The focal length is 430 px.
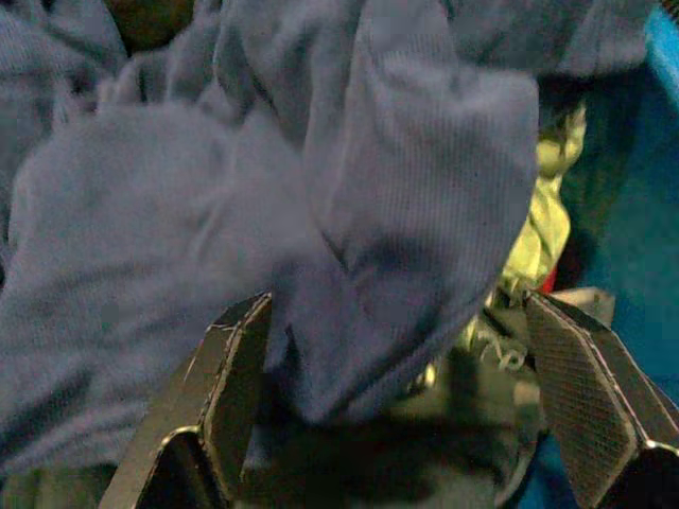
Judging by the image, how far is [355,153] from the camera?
0.106 metres

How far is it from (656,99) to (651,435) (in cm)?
13.9

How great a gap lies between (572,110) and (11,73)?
21.0cm

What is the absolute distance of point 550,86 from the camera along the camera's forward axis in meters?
0.154

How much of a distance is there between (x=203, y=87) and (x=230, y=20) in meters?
0.028

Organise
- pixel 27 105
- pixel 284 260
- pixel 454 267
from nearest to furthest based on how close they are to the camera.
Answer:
pixel 454 267 < pixel 284 260 < pixel 27 105

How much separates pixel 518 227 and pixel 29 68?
0.540 ft

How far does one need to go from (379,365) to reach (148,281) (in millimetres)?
71

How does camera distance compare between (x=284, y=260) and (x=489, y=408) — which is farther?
(x=489, y=408)

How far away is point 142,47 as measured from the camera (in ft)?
0.560

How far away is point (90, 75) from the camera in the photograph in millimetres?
159

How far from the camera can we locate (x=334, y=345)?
114mm

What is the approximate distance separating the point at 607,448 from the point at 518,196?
2.06 inches

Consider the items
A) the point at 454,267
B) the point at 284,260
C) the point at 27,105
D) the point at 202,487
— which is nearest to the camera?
the point at 202,487

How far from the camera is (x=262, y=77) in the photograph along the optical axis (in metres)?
0.133

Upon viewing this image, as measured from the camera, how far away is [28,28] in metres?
0.150

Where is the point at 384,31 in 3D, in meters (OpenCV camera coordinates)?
(0.010, -0.055, 0.105)

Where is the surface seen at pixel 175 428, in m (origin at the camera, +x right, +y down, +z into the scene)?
(-0.026, 0.027, 0.066)

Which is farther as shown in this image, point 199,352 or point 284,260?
point 284,260

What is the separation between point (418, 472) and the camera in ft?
0.518

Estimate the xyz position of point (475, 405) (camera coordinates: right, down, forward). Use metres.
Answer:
(0.053, 0.061, 0.174)

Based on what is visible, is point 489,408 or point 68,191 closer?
point 68,191

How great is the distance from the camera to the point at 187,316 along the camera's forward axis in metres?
0.122
